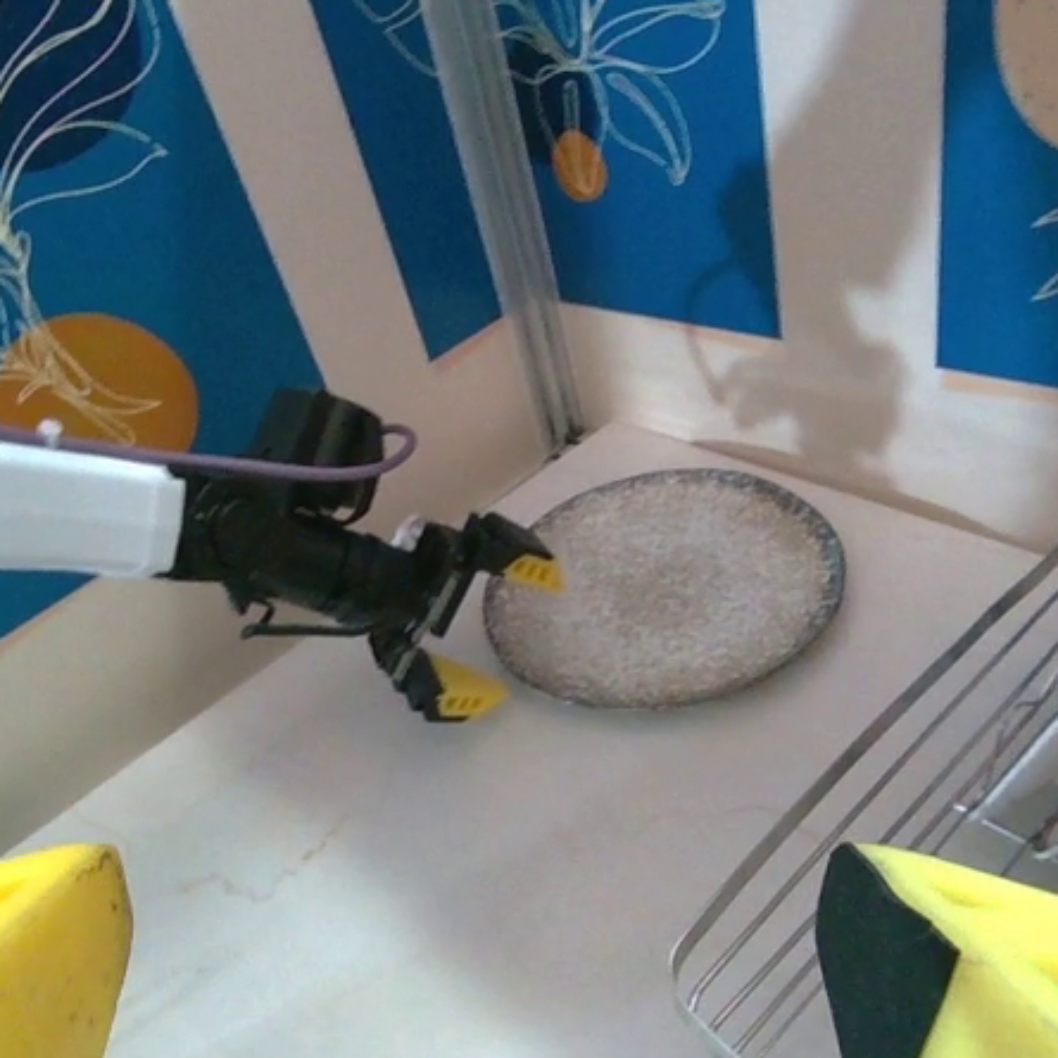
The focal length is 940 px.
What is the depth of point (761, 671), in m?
0.61
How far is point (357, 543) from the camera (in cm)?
55.8
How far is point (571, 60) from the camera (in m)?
0.74
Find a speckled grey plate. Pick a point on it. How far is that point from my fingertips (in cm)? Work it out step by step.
Where the fingertips would meet: at (477, 892), depth ≈ 9.4 cm
Speckled grey plate: at (702, 576), depth ≈ 70.7 cm
Forward = object depth − fingertip depth = 70.7 − 9.4 = 61.3 cm
Right of the fingertips ≈ 17.9 cm
Down from the fingertips ≈ -2.0 cm
Total distance = √(forward² + right² + down²) = √(61.3² + 17.9² + (-2.0)²) = 63.9 cm
